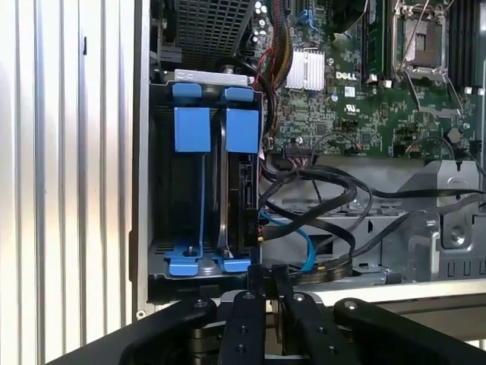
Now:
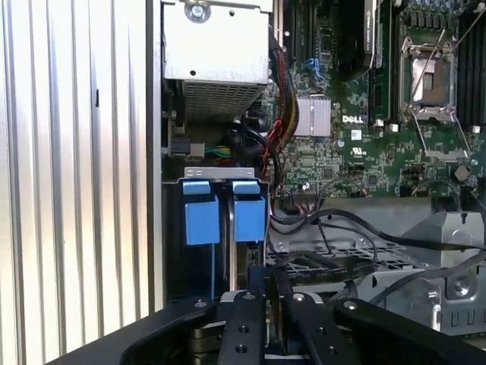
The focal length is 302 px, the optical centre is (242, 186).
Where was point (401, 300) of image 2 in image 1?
[397, 241]
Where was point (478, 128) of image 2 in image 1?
[469, 88]
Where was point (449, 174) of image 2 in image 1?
[442, 136]
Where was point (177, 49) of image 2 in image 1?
out of view
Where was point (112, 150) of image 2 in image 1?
[100, 98]
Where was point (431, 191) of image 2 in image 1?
[424, 152]
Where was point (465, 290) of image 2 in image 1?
[461, 240]
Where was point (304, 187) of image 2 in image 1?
[297, 141]
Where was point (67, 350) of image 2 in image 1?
[46, 308]
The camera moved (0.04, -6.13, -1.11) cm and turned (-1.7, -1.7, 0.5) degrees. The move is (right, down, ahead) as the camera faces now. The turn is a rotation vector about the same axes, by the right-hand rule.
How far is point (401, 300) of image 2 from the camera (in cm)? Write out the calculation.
In image 1: (397, 241)
Lens distortion: small
Without the rotation = (397, 241) rotated by (1.7, 1.7, -0.5) degrees = (408, 231)
Shift in y = 231 - 300 = -69 px
Pixels from centre = 231 - 186 = 45 px
Depth = (focal length * move down - pixels from centre * move ahead) / shift = (302 * (-6.13) - 45 * (-1.11)) / (-69) = (-1851.26 - (-49.95)) / (-69) = -1801.31 / (-69) = 26.1 cm
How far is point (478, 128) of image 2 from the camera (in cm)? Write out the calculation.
In image 1: (469, 88)
Lens distortion: small
Without the rotation = (469, 88) rotated by (1.7, 1.7, -0.5) degrees = (485, 73)
Shift in y = 73 - 128 = -55 px
Pixels from centre = 73 - 186 = -113 px
Depth = (focal length * move down - pixels from centre * move ahead) / shift = (302 * (-6.13) - (-113) * (-1.11)) / (-55) = (-1851.26 - 125.43) / (-55) = -1976.69 / (-55) = 35.9 cm
